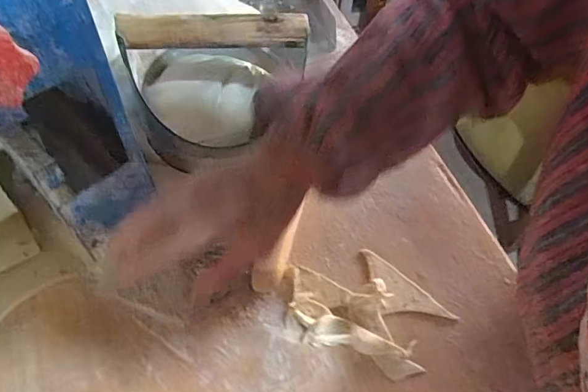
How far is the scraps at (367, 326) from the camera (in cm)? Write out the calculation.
Endpoints: (288, 292), (424, 368)
Actual size ≈ 14.2 cm
Size in pixels = √((424 − 288)² + (368 − 292)²) = 156 px
Focal length ≈ 460 px
Depth = focal length × actual size / size in pixels = 460 × 14.2 / 156 = 41.9 cm
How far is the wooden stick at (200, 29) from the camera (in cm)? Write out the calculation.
Endpoints: (116, 32), (309, 30)
Actual size ≈ 17.1 cm
Size in pixels = √((309 − 116)² + (32 − 30)²) = 193 px
Depth = focal length × actual size / size in pixels = 460 × 17.1 / 193 = 40.8 cm
